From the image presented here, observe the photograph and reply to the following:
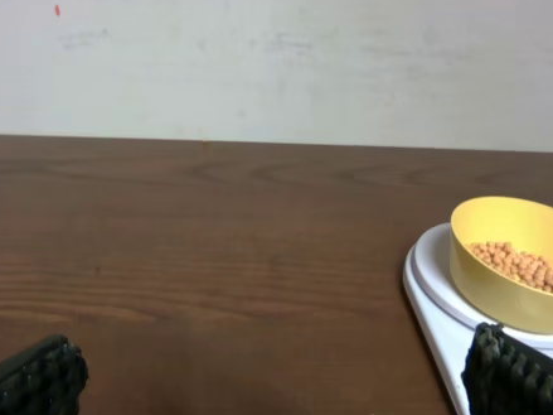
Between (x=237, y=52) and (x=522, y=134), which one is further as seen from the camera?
(x=522, y=134)

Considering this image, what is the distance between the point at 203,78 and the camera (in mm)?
565

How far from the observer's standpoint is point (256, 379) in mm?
275

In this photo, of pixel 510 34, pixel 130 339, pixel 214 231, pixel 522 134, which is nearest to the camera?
pixel 130 339

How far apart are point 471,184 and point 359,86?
0.679 feet

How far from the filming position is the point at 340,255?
399 millimetres

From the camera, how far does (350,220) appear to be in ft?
1.493

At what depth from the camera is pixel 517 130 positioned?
0.649 metres

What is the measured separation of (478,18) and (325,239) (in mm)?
390

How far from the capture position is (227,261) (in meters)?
0.377

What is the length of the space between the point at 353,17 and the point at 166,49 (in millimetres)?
250

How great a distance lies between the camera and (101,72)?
548 millimetres

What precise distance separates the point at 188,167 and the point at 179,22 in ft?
0.608

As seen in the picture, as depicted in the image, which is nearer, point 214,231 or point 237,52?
point 214,231

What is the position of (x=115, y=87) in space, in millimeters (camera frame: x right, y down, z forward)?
(-220, -163, 559)

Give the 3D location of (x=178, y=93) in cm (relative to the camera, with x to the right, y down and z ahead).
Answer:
(-13.7, -15.8, 57.2)

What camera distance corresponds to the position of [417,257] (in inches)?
13.48

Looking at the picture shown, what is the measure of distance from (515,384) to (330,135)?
1.850ft

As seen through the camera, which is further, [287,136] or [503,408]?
[287,136]

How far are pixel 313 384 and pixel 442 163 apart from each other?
1.434 feet

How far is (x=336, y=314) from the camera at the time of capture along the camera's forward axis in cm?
33.1

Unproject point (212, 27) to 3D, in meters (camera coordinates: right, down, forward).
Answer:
(-0.083, -0.233, 0.532)

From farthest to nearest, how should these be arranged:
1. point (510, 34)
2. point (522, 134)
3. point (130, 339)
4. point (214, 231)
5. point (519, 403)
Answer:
point (522, 134), point (510, 34), point (214, 231), point (130, 339), point (519, 403)
